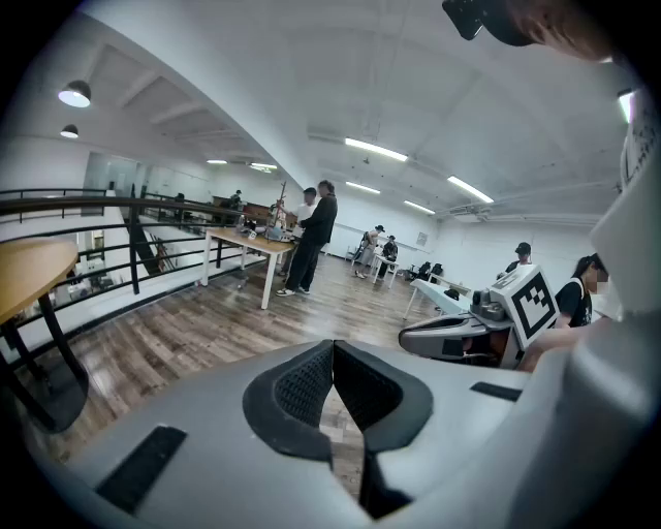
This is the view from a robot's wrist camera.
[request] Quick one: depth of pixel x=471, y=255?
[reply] ~4.15 meters
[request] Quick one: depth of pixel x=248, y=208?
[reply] ~6.04 meters
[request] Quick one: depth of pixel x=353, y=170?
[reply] ~5.27 meters
